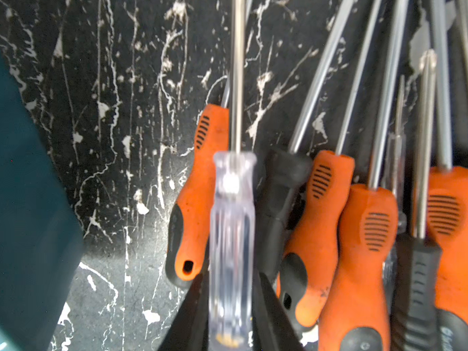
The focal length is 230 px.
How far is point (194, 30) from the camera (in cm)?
10.2
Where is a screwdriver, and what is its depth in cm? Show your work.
Pixel: (188, 233)
Edge pixels: (177, 285), (214, 104)
Apparent size = √((214 − 177)² + (285 − 104)²) = 185 px
Physical size ≈ 8.0 cm
Depth = focal length × physical size / apparent size = 230 × 8.0 / 185 = 9.9 cm
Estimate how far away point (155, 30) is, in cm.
10.3
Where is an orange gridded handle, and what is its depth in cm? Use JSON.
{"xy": [455, 201], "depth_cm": 9.1}
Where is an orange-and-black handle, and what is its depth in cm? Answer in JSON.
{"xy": [307, 269], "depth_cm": 10.0}
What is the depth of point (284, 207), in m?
0.099
